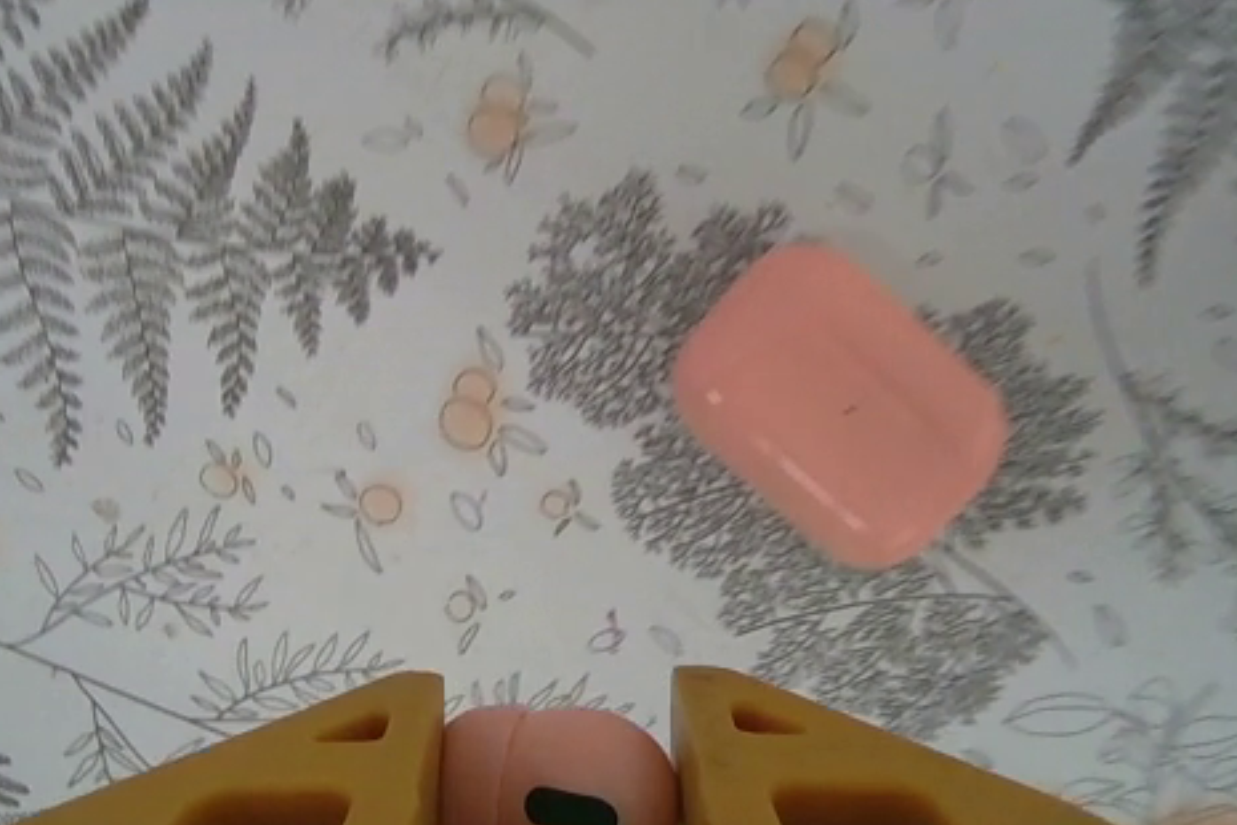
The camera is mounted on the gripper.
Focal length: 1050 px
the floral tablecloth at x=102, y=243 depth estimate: 8.6 inches
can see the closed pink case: Y
